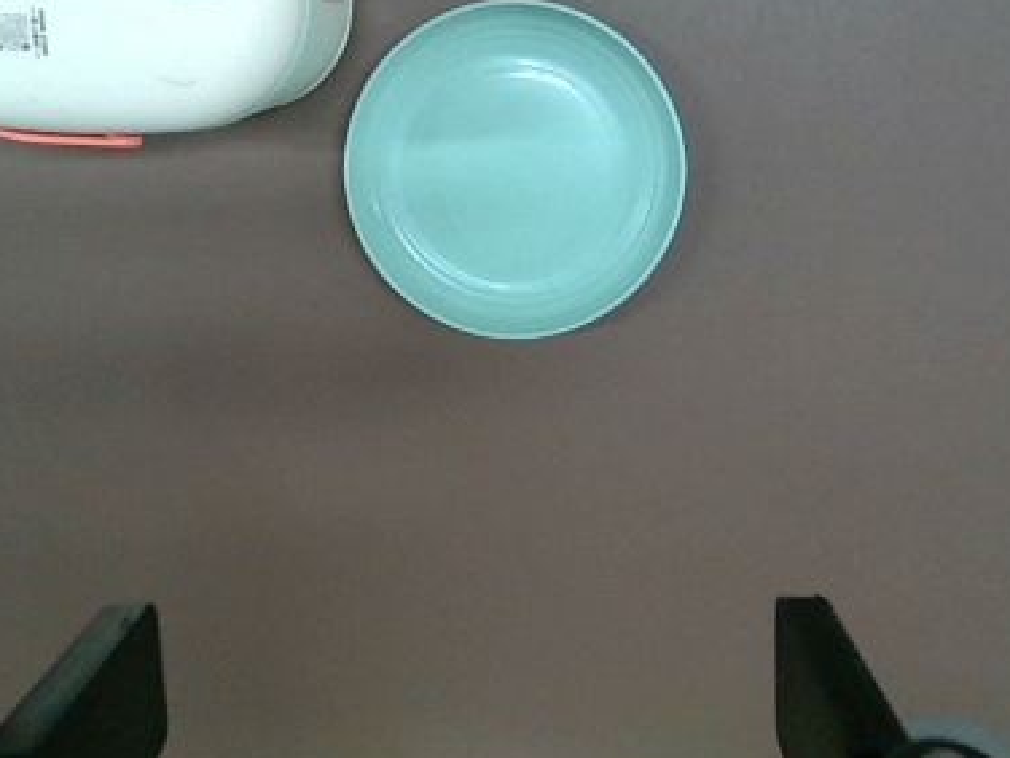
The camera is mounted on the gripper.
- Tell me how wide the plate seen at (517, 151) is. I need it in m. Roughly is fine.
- 0.20 m
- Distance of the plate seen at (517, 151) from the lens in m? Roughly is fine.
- 0.62 m
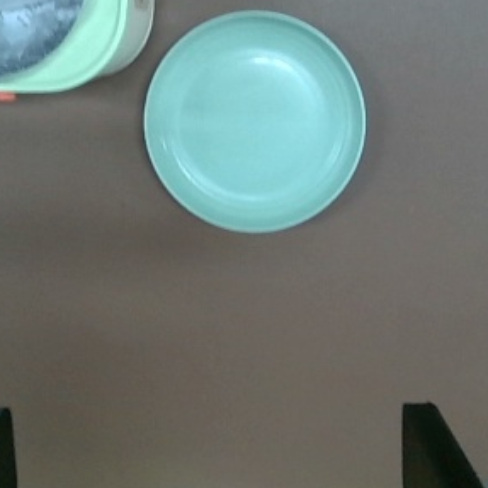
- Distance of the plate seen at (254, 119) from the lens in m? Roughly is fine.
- 0.60 m
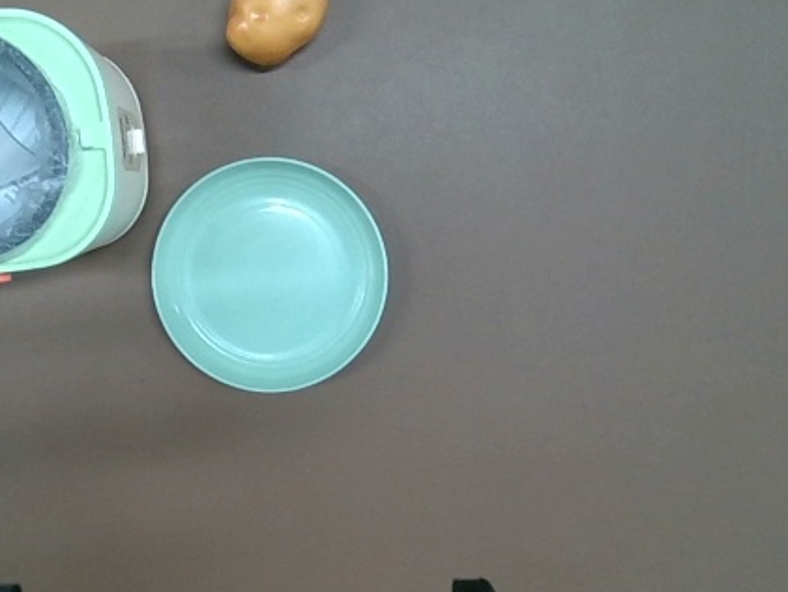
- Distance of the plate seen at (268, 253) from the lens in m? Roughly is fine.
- 0.62 m
